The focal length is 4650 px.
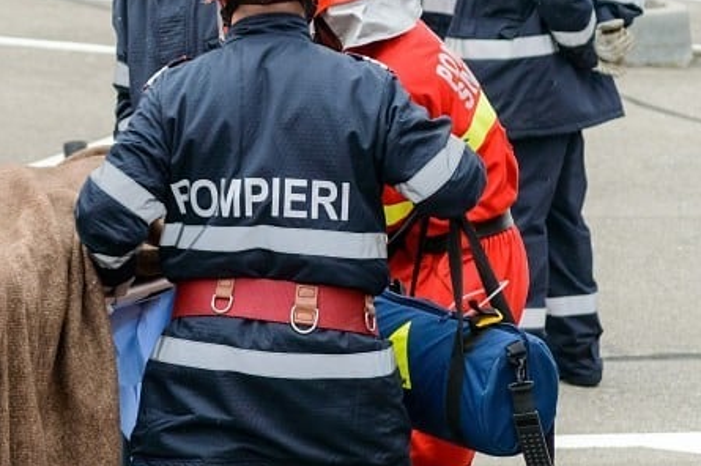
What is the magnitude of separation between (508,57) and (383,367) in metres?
5.38

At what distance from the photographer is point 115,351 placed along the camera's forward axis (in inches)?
417

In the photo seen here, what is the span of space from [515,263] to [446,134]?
1.66 m

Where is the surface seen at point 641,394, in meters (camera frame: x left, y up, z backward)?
(-0.98, -0.54, -15.66)

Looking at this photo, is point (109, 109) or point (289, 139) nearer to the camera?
point (289, 139)

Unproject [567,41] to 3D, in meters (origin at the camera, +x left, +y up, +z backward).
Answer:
(-0.71, 0.62, -15.12)

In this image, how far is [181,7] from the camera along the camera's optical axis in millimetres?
11640

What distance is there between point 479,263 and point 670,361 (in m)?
5.67

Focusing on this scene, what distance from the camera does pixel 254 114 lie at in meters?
9.71

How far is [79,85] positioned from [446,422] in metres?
13.4

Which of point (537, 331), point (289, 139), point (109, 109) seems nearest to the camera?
point (289, 139)

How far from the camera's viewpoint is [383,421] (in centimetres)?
985

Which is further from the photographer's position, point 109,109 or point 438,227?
point 109,109

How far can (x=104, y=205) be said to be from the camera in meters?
9.75

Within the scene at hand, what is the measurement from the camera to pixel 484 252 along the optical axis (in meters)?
10.9

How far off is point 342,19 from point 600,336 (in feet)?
18.1

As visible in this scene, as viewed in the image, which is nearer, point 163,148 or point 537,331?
point 163,148

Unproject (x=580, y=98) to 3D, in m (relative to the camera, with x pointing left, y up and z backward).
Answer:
(-0.76, 0.44, -15.32)

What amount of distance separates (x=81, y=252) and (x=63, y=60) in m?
14.5

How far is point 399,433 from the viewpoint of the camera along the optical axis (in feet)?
32.5

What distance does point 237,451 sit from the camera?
9758mm

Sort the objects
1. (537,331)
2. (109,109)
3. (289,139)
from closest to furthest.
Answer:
1. (289,139)
2. (537,331)
3. (109,109)

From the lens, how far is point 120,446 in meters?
10.4
